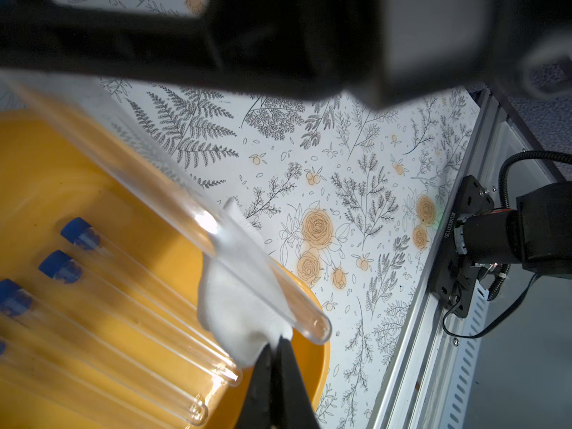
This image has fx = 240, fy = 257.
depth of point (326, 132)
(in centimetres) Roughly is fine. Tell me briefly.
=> 29 cm, roughly.
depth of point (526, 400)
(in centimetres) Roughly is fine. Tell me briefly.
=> 37 cm, roughly.
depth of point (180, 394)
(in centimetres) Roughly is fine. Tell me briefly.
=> 18 cm, roughly.
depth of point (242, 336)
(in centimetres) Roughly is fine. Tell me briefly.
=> 9 cm, roughly.
